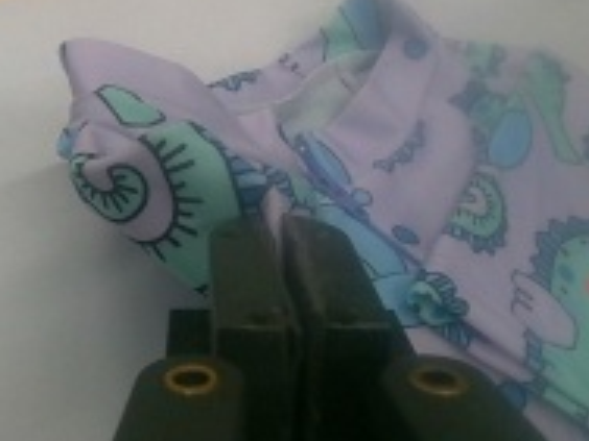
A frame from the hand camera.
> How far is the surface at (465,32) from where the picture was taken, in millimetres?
Looks like 291mm.
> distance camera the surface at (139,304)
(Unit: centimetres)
16.6cm.
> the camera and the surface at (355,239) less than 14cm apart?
No
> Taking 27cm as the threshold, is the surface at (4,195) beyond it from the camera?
No
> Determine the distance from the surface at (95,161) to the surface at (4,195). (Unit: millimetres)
I get 58mm.
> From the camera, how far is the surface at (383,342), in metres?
Close to 0.082m.
